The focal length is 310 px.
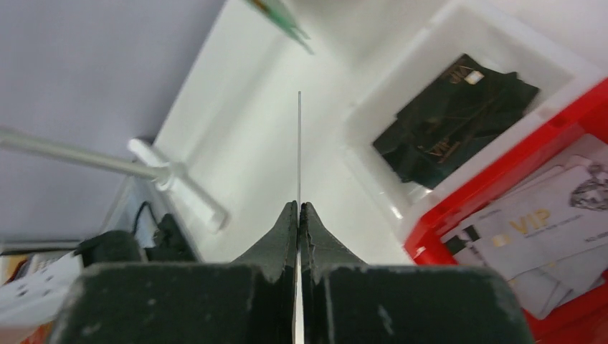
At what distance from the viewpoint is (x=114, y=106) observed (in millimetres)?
619

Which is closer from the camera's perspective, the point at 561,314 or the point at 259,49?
the point at 561,314

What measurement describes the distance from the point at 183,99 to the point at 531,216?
0.602 m

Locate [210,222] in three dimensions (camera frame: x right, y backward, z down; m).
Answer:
(-0.141, -0.475, 0.076)

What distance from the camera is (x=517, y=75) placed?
0.843 ft

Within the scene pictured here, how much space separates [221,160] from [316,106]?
201mm

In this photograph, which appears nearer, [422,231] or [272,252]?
[272,252]

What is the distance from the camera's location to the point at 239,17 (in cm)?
55.1

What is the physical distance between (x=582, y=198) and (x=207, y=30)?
2.123 feet

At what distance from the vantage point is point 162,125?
2.305ft

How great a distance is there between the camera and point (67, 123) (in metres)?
0.591

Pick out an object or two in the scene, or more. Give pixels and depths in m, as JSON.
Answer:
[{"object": "white bin", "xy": [373, 118], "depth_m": 0.306}]

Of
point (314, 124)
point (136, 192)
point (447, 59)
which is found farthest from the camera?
point (136, 192)

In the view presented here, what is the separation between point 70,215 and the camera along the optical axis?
0.714 metres

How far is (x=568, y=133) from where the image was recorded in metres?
0.202

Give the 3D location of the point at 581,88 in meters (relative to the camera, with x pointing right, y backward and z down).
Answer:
(0.169, -0.186, -0.051)

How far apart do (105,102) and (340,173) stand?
1.677 feet

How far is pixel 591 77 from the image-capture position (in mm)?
184
